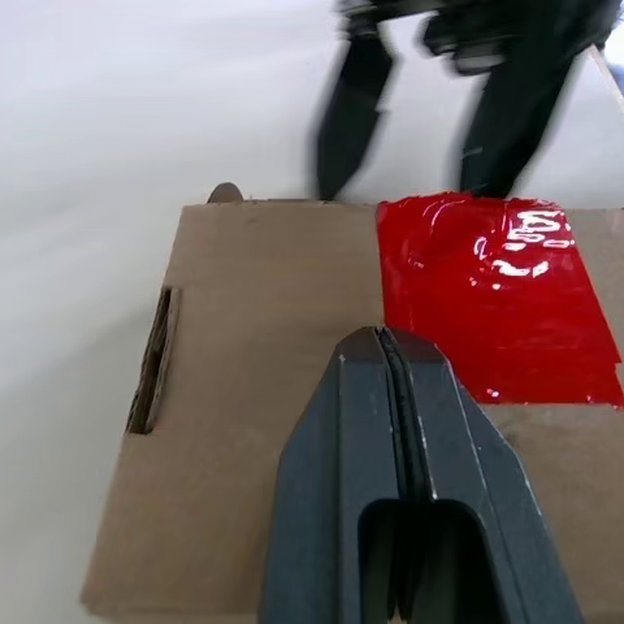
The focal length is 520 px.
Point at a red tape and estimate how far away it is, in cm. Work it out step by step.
Pixel: (485, 276)
Edges: (384, 295), (597, 301)
Size in pixels = sqrt((597 - 384)^2 + (301 - 295)^2) = 213 px
Actual size: about 4.7 cm
Distance from the camera = focal length * actual size / size in pixels = 520 * 4.7 / 213 = 11.5 cm
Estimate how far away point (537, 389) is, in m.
0.10
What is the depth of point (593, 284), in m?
0.12
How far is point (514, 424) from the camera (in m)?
0.09
